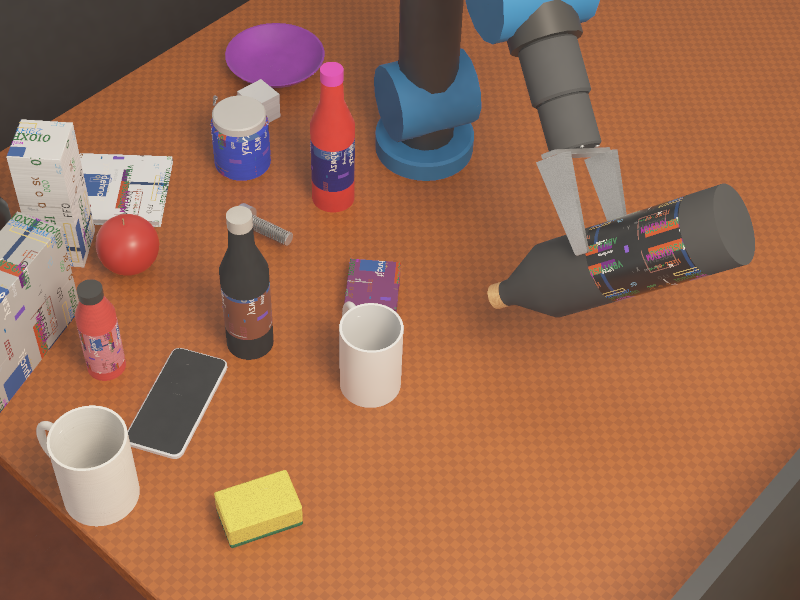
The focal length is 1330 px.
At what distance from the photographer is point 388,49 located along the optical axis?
2.103m

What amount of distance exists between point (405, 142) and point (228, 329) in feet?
1.384

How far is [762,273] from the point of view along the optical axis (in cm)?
181.2

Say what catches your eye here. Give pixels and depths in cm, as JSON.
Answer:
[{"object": "sponge", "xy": [258, 508], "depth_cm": 150.3}]

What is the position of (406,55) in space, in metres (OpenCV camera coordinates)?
(0.009, -0.329, 1.792)

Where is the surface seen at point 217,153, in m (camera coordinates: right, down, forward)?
(-0.257, -0.206, 1.873)

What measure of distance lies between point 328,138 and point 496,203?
274 millimetres

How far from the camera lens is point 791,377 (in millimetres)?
1696

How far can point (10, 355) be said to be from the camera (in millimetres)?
1602

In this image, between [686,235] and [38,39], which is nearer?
[686,235]

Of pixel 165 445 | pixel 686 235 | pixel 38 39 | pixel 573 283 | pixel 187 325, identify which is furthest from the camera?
pixel 38 39

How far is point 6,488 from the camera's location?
2658 millimetres

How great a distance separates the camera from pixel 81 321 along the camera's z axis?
1.583m

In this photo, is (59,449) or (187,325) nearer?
(59,449)

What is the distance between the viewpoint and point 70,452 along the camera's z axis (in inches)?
60.32

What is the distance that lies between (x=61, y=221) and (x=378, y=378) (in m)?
0.469

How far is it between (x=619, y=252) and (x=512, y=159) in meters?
0.558

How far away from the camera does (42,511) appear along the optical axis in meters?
2.626
